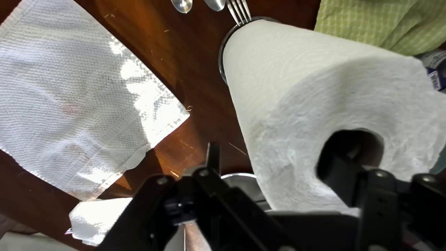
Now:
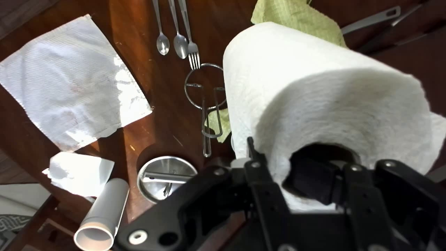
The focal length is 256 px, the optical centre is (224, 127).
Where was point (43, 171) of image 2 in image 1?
[66, 232]
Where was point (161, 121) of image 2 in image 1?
[206, 126]
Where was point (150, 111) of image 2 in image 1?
[187, 115]
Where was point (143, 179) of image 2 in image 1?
hidden
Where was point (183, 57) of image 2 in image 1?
[219, 8]
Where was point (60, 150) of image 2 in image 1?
[78, 200]
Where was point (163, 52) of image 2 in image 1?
[183, 7]
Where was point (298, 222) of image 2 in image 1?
on the gripper
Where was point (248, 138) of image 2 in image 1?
moved
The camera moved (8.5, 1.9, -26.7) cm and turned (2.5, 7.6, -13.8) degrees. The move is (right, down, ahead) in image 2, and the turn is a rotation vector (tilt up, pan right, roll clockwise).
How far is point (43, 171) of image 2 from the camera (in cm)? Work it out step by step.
Match in image 1: (66, 232)
Lens distortion: small
With the camera's turn undone = (66, 232) rotated by (-2.5, -7.6, 13.8) degrees = (-14, 207)
Parallax in x = -14 − 43 = -57 px
Pixels from centre = -14 − 224 = -238 px
Depth = (focal length × move right − pixels from centre × move ahead) ÷ parallax = (256 × 8.5 − (-238) × (-26.7)) ÷ (-57) = (2176 − 6354.6) ÷ (-57) = -4178.6 ÷ (-57) = 73.3 cm
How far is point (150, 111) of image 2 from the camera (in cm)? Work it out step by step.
Match in image 1: (187, 115)
Lens distortion: small
With the camera's turn undone = (187, 115) rotated by (-2.5, -7.6, 13.8) degrees = (155, 113)
Parallax in x = 155 − 150 = 5 px, too small to triangulate
Estimated depth ≈ 69.5 cm
